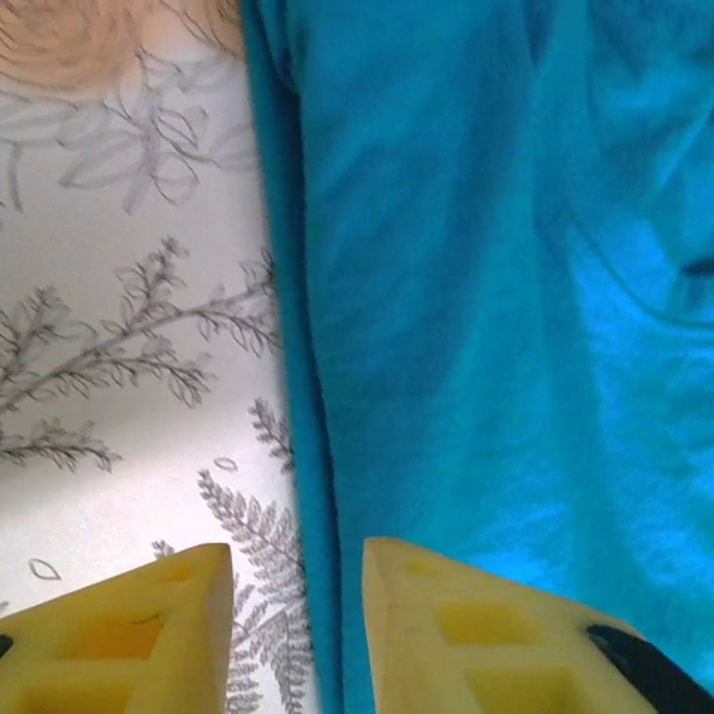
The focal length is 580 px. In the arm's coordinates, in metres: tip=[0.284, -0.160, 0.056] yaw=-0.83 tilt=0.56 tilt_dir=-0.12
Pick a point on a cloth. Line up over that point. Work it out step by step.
Cloth: at (512, 186)
Going straight down, the gripper lands at: (220, 495)
Offset right in the picture ≈ 0.066 m
Offset up in the picture ≈ 0.069 m
Picture right, in the arm's axes = (cos(yaw), sin(yaw)) = (cos(-0.83), sin(-0.83)) = (0.675, -0.738)
Picture up, in the arm's axes = (-sin(yaw), cos(yaw)) = (0.738, 0.675)
Move = offset right × picture right + offset up × picture up = 0.066 × (0.675, -0.738) + 0.069 × (0.738, 0.675) = (0.095, -0.002) m
Goal = tip + move = (0.284, -0.160) + (0.095, -0.002) = (0.379, -0.162) m
Distance to move = √(0.095² + (-0.002)²) = 0.095 m
Lined up before moving (within 0.02 m)? 0.095 ≥ 0.02, so no
